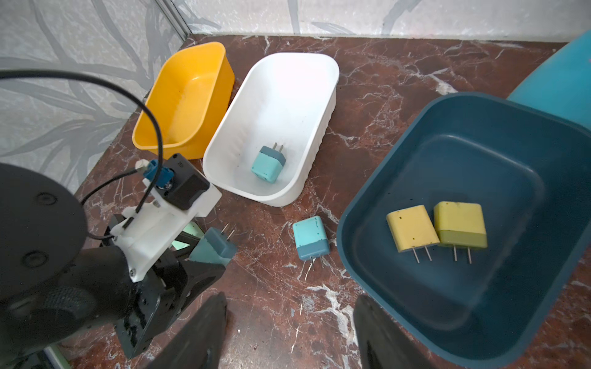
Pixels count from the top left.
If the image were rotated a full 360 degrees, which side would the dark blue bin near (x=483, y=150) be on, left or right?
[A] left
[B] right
B
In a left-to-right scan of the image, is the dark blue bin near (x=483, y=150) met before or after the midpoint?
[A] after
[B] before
A
